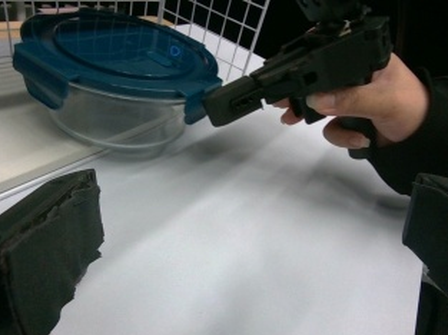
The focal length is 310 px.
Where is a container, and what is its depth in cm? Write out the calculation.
Position in the image: (120, 75)
Opposite edges: (15, 52), (202, 106)
Span in the image = sqrt((202 - 15)**2 + (106 - 52)**2) = 195 px
Actual span ~ 13.7 cm
Depth = focal length * actual span / span in the image = 310 * 13.7 / 195 = 21.8 cm
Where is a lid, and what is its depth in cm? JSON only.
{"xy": [98, 42], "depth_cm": 27.5}
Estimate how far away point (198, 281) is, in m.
0.20
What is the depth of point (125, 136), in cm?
24.4
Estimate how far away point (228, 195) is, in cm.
27.3
